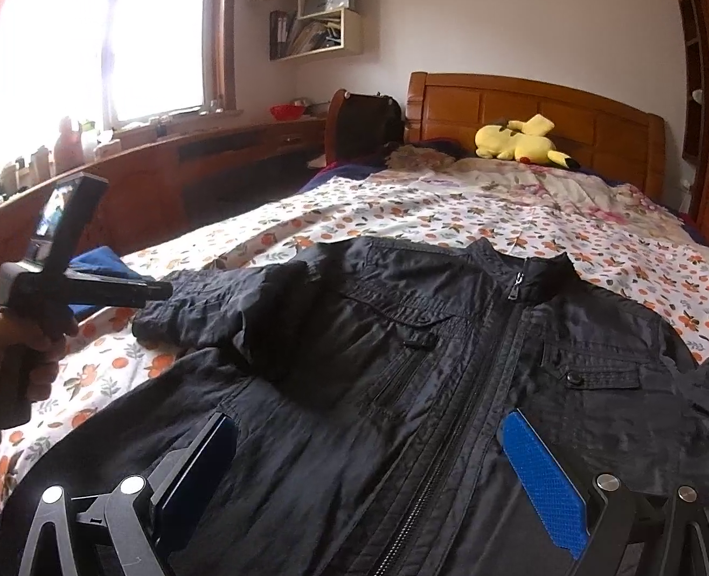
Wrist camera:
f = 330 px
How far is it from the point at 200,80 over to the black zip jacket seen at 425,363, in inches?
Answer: about 82.6in
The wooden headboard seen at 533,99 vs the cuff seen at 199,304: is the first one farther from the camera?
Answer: yes
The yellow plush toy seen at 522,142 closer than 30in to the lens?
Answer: no
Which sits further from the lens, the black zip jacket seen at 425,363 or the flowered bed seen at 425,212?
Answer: the flowered bed
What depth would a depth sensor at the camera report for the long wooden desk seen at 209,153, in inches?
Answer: about 50.1in
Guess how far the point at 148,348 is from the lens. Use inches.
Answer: about 13.5in
